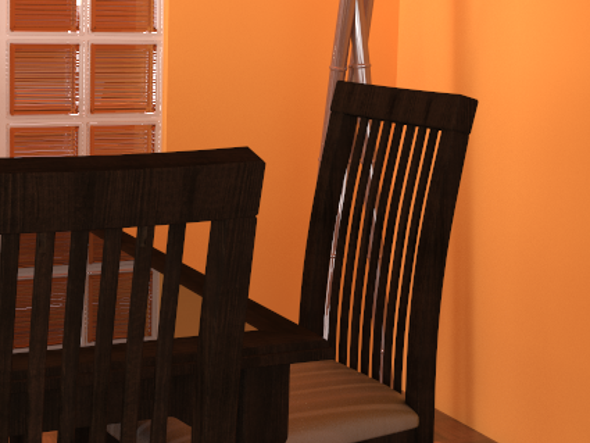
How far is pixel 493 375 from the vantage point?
2.67m

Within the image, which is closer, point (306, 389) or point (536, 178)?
point (306, 389)

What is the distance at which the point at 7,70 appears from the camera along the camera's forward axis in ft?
8.24

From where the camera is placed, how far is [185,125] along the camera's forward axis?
2.71 m

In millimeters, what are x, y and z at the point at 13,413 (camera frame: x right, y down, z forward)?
(-267, 182, 1164)

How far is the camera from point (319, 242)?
1.81 metres

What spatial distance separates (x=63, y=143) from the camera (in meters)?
2.60

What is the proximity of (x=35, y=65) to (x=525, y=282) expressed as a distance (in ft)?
3.63

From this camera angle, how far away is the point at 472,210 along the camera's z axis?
270 centimetres

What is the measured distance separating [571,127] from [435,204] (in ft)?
2.93

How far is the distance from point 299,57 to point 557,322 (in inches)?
32.6

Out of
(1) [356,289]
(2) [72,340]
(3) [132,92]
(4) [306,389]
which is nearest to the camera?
(2) [72,340]

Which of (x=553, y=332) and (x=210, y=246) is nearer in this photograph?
(x=210, y=246)

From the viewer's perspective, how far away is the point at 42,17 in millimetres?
2529

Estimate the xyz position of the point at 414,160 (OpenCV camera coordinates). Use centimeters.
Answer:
(16, -8, 166)

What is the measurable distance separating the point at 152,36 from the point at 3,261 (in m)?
1.83

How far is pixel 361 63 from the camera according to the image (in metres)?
2.54

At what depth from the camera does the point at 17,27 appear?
2.51m

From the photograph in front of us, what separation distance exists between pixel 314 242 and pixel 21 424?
2.37 feet

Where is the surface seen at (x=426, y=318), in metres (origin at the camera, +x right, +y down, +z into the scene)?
(0.17, 0.12, 1.61)

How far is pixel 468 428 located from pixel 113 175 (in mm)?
2007

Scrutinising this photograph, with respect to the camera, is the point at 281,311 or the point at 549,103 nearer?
the point at 549,103

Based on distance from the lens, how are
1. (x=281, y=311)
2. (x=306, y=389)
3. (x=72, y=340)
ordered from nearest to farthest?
1. (x=72, y=340)
2. (x=306, y=389)
3. (x=281, y=311)
